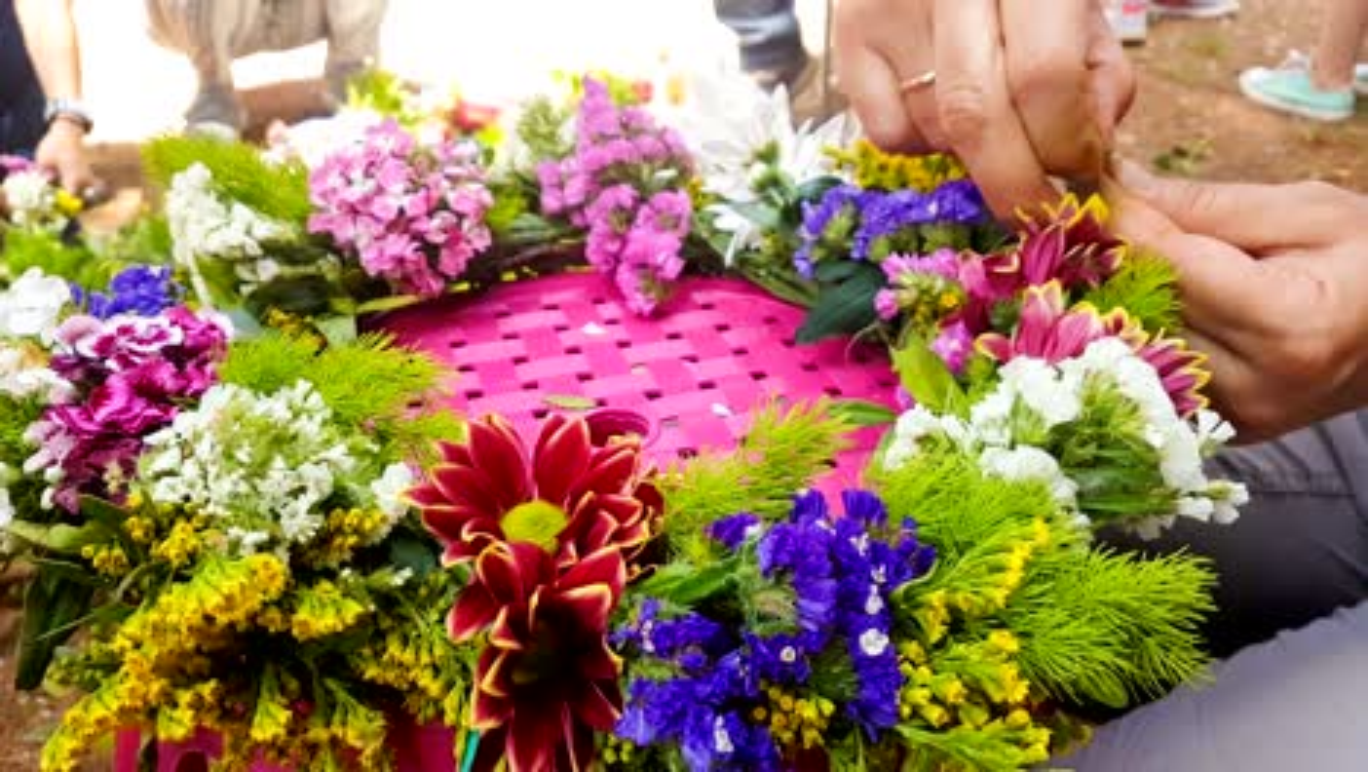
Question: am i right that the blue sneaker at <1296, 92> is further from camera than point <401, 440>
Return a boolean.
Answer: true

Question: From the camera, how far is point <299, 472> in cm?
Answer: 137 cm.

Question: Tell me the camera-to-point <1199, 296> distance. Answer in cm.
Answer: Somewhere near 156 cm.

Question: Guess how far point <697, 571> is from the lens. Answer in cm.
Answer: The camera is 135 cm from point <697, 571>.

